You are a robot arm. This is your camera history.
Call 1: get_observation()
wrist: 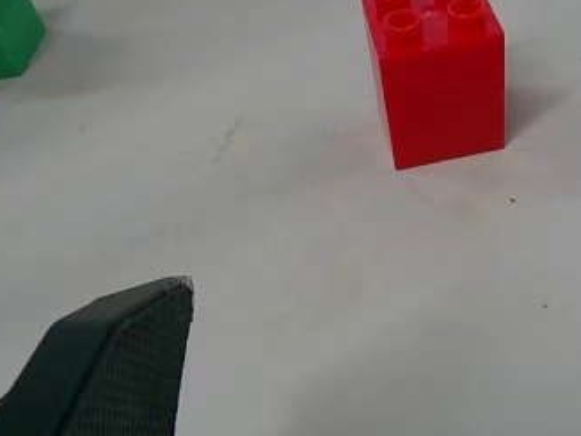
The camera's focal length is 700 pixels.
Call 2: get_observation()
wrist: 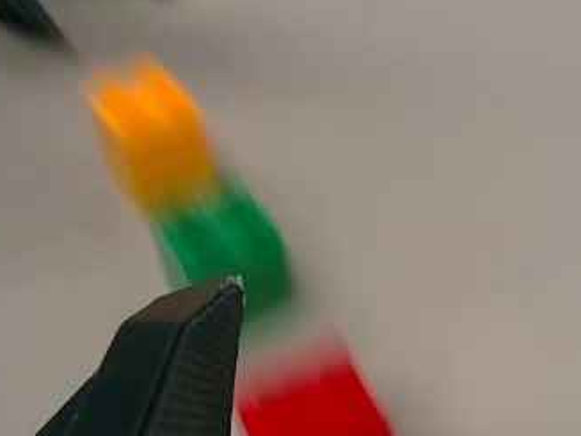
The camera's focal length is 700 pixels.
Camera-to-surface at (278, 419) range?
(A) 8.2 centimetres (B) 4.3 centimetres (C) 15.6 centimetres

C

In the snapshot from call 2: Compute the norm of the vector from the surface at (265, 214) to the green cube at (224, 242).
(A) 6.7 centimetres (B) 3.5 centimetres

B

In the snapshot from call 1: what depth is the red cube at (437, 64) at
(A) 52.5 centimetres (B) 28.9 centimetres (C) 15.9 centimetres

C

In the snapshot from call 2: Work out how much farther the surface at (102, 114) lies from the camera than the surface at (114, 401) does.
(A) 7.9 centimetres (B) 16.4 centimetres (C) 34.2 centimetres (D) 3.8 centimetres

B

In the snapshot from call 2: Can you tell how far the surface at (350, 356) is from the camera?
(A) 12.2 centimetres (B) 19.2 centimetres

B

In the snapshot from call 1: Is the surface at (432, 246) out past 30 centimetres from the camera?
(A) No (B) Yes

A

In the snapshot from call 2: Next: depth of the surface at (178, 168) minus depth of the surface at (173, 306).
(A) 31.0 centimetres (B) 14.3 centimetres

B

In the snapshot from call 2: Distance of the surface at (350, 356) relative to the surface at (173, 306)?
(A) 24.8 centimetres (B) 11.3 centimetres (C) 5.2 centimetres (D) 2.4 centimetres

B

